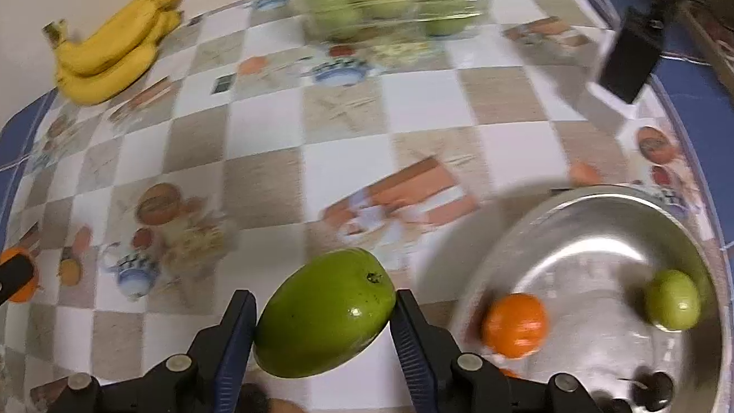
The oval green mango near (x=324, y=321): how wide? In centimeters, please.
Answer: approx. 3.5cm
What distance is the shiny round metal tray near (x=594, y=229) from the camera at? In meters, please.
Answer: approx. 0.171m
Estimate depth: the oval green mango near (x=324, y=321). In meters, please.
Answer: approx. 0.100m
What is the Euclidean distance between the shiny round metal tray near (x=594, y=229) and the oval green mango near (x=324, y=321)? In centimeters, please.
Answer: approx. 19.4cm
